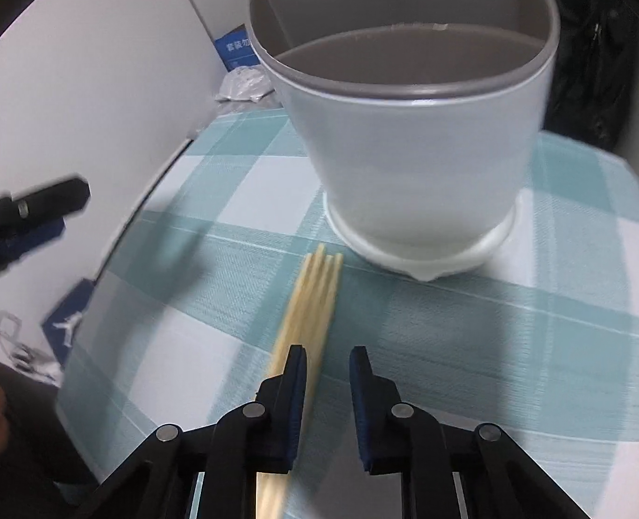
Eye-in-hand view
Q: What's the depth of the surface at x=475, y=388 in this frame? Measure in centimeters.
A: 10 centimeters
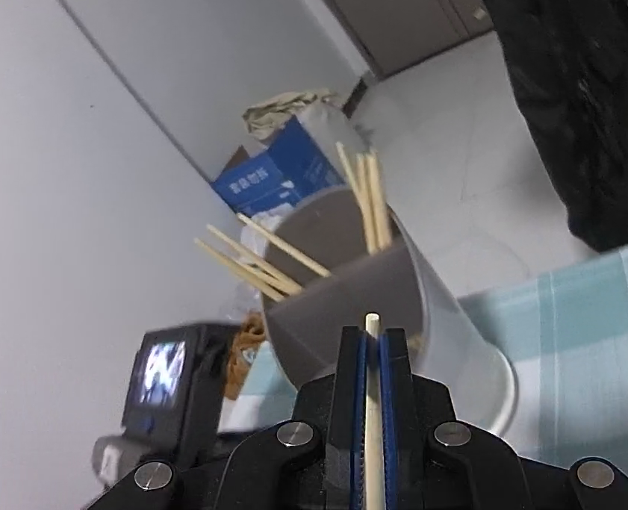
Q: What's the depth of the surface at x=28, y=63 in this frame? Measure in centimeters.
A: 105 centimeters
